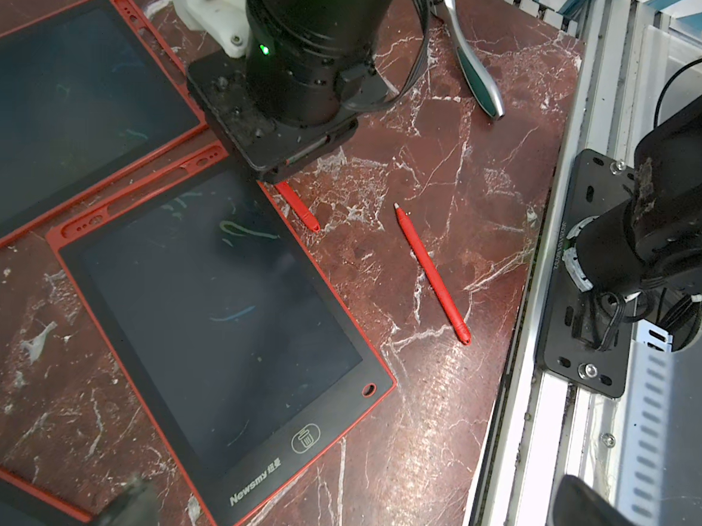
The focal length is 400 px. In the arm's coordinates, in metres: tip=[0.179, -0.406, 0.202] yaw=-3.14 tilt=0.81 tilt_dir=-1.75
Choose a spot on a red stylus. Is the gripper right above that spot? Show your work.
Red stylus: pixel (401, 216)
Going straight down, the gripper lands at: (303, 439)
Gap right in the image ≈ 0.073 m
Gap up in the image ≈ 0.157 m
Image right, in the arm's axes = (cos(yaw), sin(yaw)) = (cos(-3.14), sin(-3.14)) = (-1.000, -0.002)
Image up, in the arm's axes = (-sin(yaw), cos(yaw)) = (0.002, -1.000)
Move = gap right × image right + gap up × image up = 0.073 × (-1.000, -0.002) + 0.157 × (0.002, -1.000) = (-0.073, -0.157) m
New position = tip + move = (0.179, -0.406) + (-0.073, -0.157) = (0.106, -0.563) m
Distance to move = √((-0.073)² + (-0.157)²) = 0.173 m
Lined up (within 0.02 m)? 0.173 ≥ 0.02, so no
